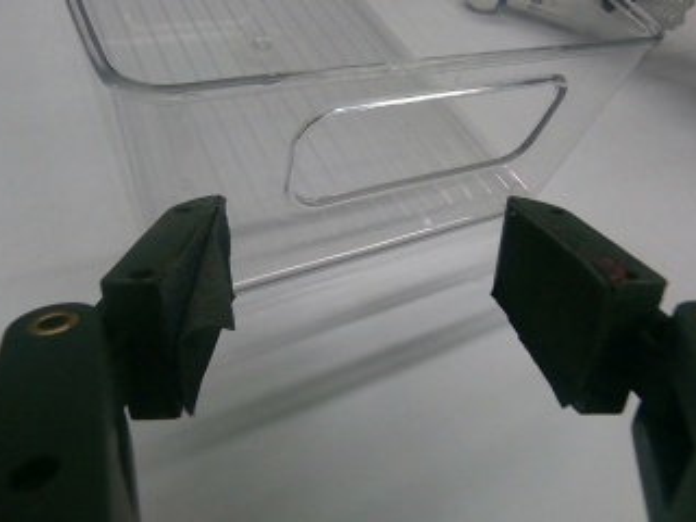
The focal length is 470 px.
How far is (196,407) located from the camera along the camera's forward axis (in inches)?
5.20

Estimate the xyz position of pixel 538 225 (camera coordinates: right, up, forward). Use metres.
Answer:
(0.039, 0.007, 0.097)

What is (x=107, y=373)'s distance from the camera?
0.062 m

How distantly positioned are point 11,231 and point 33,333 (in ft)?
0.339

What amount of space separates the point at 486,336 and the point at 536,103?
152mm

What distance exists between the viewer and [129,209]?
163mm

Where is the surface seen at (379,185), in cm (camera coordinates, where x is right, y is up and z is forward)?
(1.3, 3.0, 19.1)

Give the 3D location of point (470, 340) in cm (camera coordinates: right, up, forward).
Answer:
(4.2, -2.7, 16.4)

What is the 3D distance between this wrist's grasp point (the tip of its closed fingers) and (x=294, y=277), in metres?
0.060

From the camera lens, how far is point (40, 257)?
5.74 inches

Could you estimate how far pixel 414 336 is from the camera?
6.31 inches

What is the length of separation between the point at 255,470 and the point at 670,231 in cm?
20.7

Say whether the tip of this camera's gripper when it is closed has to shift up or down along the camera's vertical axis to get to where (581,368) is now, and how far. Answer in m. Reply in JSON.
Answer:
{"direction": "down", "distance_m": 0.024}

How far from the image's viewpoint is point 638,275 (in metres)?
0.078

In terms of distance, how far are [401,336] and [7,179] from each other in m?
0.145

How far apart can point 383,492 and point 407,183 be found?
0.372ft

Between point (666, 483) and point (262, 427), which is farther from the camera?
point (262, 427)

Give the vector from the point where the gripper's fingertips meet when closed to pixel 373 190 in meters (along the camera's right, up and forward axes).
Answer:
(0.007, 0.023, 0.080)

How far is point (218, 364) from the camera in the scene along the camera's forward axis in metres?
0.141

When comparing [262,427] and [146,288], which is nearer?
[146,288]

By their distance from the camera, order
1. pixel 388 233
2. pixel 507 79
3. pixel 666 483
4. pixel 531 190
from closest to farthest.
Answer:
pixel 666 483, pixel 507 79, pixel 388 233, pixel 531 190

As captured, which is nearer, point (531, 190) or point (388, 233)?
point (388, 233)

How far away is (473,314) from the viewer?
170mm

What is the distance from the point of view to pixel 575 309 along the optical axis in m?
0.086

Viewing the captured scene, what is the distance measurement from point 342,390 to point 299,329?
0.94 inches

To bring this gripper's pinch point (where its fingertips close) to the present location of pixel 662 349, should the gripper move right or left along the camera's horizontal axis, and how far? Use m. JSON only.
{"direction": "right", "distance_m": 0.047}

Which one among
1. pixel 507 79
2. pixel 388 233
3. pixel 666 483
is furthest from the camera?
pixel 388 233
